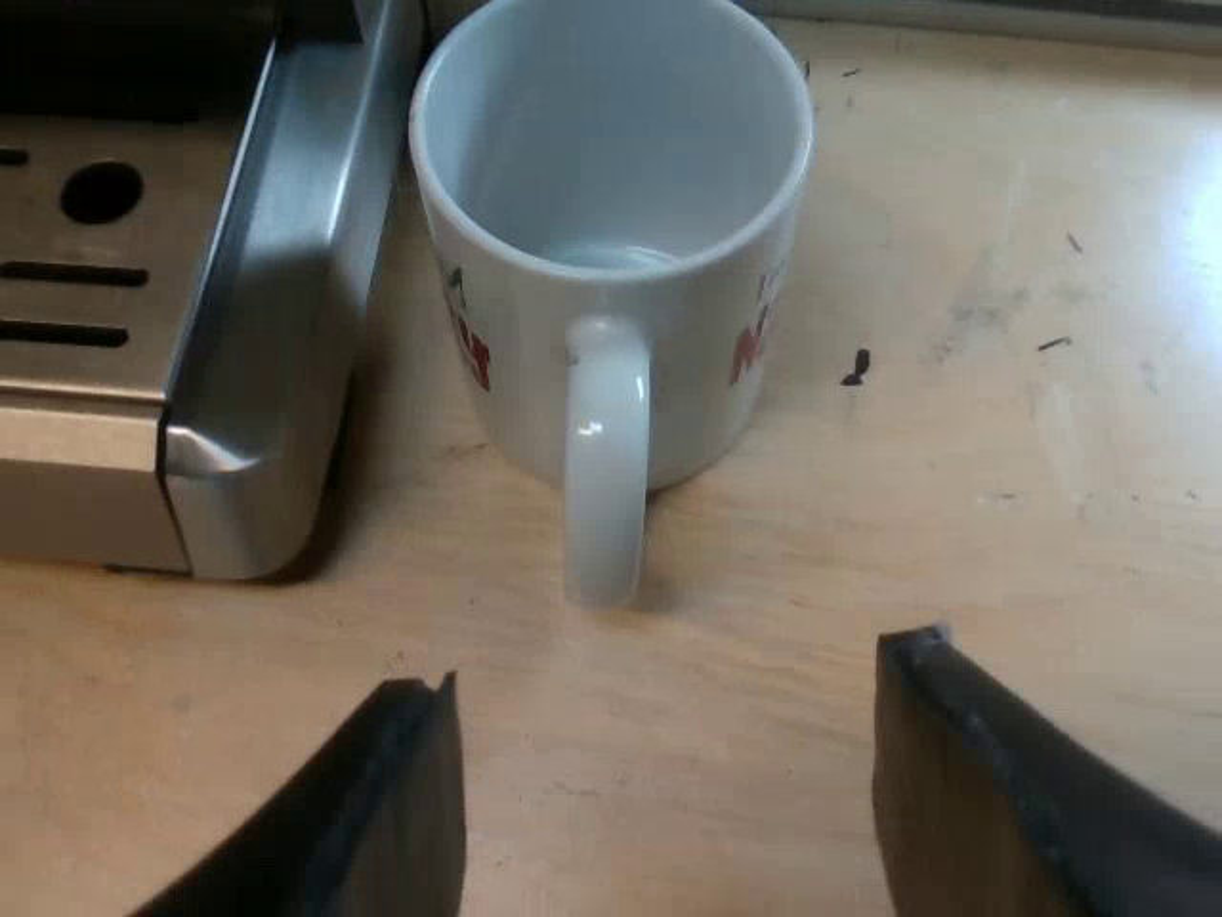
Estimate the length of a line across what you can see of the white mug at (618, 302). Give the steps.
Physical span ~ 7.4 cm
Endpoints: (445, 302), (778, 302)
Apparent span = 778 - 445 = 333 px
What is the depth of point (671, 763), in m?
0.276
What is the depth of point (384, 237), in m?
0.342
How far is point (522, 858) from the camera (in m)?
0.266
